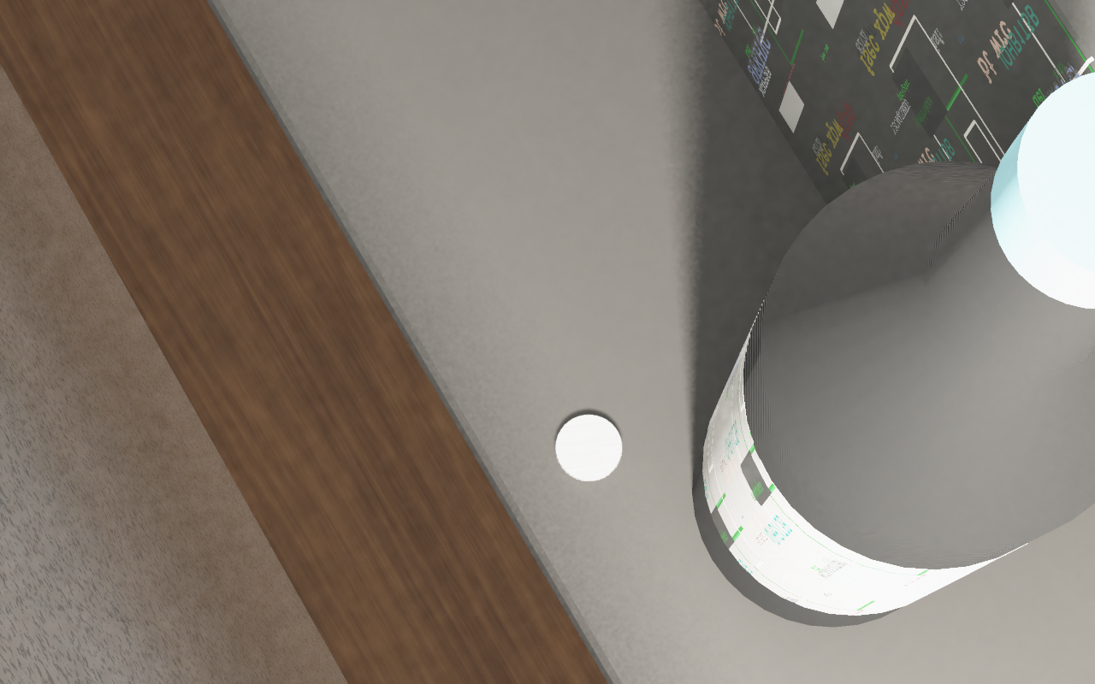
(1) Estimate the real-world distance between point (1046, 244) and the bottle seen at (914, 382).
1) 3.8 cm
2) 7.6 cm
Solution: 2) 7.6 cm
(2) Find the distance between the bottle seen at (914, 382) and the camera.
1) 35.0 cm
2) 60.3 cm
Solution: 1) 35.0 cm
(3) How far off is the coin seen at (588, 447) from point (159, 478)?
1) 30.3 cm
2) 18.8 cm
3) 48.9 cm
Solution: 1) 30.3 cm
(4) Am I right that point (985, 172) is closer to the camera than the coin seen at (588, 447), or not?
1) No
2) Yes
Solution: 2) Yes
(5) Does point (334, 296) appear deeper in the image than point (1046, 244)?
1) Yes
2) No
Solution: 1) Yes
